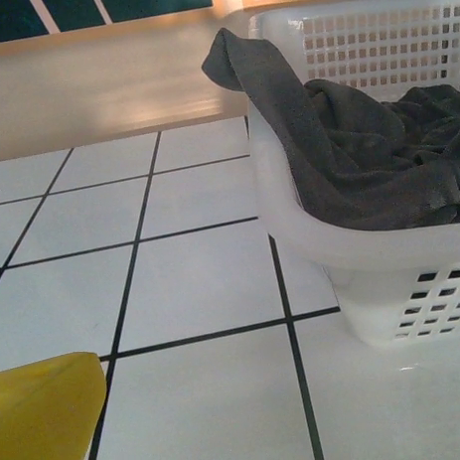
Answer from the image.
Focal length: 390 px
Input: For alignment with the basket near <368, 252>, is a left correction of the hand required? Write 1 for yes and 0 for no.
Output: 0
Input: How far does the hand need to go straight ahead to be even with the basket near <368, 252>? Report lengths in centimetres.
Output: 2.7
